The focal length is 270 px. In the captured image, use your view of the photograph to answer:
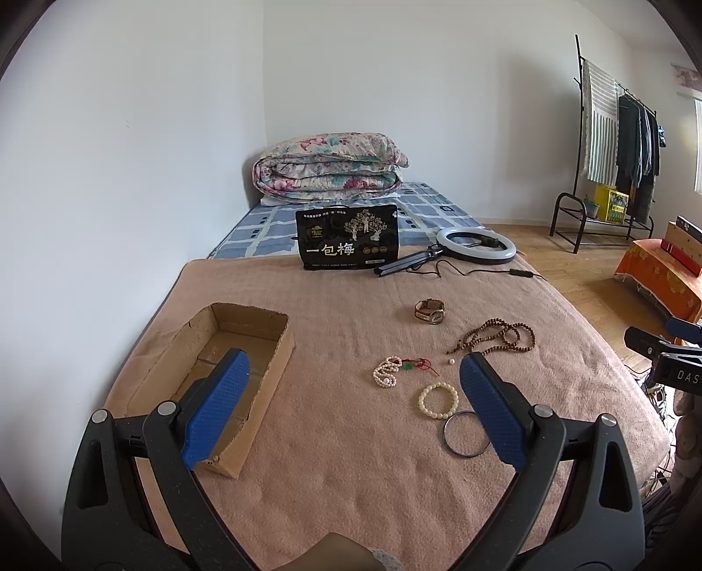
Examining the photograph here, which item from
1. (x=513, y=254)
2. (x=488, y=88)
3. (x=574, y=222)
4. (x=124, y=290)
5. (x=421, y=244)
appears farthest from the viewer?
(x=574, y=222)

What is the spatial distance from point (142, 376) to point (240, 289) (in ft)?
1.00

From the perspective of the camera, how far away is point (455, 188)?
1.76 m

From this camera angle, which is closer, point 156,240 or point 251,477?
point 251,477

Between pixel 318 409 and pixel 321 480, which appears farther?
pixel 318 409

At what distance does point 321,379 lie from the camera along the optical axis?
37.9 centimetres

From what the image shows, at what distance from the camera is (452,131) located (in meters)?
1.56

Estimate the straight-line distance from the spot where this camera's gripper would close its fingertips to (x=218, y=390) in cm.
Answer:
6.7

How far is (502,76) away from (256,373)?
7.286ft

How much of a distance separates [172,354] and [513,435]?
17.32 inches

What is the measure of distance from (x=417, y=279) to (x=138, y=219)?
663 mm

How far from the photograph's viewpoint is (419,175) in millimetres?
1707

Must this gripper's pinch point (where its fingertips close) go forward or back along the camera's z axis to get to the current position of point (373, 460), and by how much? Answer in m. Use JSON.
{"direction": "forward", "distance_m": 0.135}

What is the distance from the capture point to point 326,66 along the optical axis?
130.7 centimetres

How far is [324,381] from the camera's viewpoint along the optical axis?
14.72 inches

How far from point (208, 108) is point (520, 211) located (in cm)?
218.6

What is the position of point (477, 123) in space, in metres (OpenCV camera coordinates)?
(0.870, -1.070, 1.518)

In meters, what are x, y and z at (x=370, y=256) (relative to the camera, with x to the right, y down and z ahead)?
(0.045, -0.050, 0.644)

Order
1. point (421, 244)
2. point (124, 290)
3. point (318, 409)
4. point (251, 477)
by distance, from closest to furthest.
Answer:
1. point (251, 477)
2. point (318, 409)
3. point (124, 290)
4. point (421, 244)

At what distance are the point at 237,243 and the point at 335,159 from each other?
2.008 ft

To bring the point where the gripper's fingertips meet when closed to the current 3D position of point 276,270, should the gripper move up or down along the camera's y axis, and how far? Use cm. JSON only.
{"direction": "up", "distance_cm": 5.1}

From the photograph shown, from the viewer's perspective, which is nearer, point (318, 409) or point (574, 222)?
point (318, 409)

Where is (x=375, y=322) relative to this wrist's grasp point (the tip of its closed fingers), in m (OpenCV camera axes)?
(0.044, 0.048, 0.360)

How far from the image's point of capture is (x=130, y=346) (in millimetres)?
409

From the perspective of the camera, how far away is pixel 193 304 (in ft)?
1.76

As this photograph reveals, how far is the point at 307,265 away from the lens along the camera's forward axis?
0.67 metres

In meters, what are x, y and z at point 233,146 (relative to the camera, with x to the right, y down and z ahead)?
(-0.518, -0.567, 1.002)
